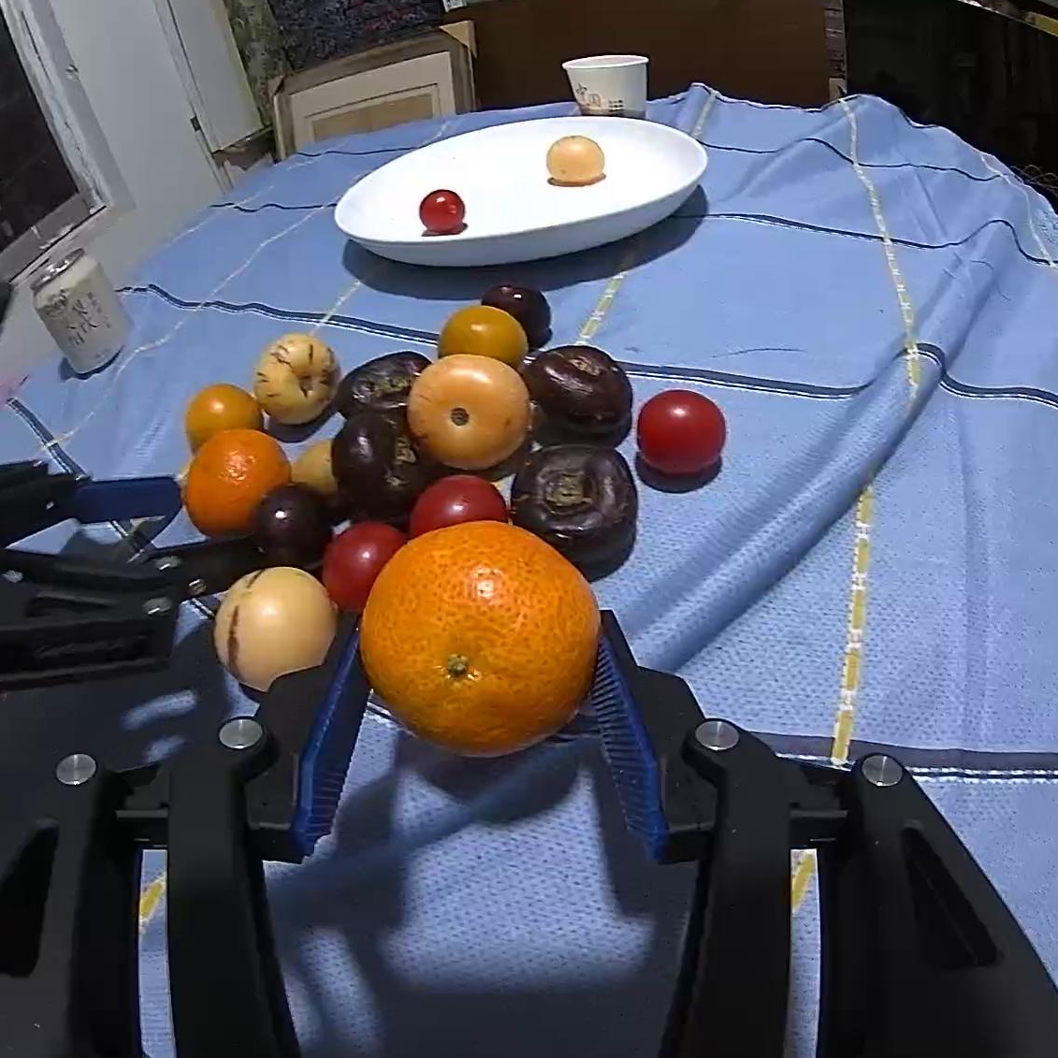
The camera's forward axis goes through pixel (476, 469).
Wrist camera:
Find the tangerine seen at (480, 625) in the camera frame (x right, y down, z forward) and report its coordinates in inches.

(0.0, 1.0, 3.8)

